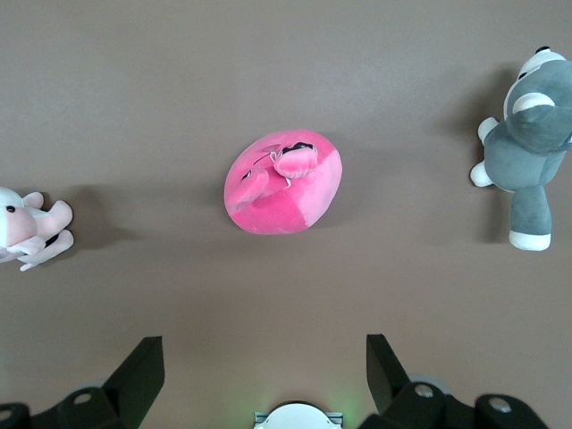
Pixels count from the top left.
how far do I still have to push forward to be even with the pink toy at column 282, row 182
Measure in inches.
around 11.2 inches
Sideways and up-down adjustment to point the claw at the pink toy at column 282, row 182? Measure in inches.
right 0.3 inches / up 2.7 inches
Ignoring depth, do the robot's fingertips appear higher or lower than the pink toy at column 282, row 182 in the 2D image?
lower
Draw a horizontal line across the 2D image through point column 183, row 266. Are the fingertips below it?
yes
